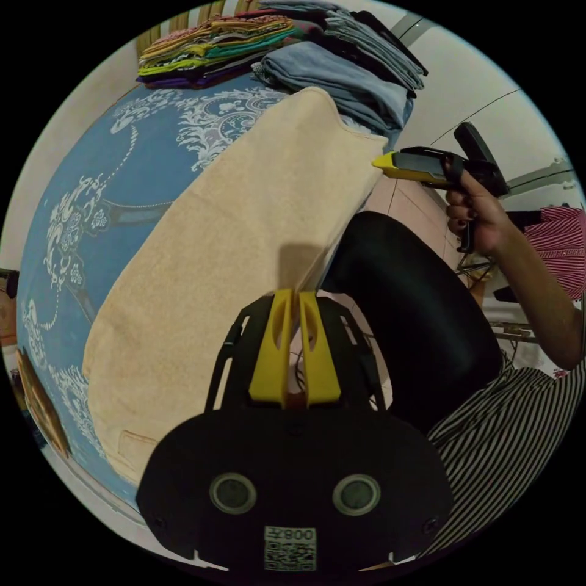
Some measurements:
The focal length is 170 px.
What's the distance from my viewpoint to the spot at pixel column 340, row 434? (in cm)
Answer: 4.5 cm
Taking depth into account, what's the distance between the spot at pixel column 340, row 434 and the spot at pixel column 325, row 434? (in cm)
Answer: 0.5 cm
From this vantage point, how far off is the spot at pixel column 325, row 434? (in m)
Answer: 0.045 m
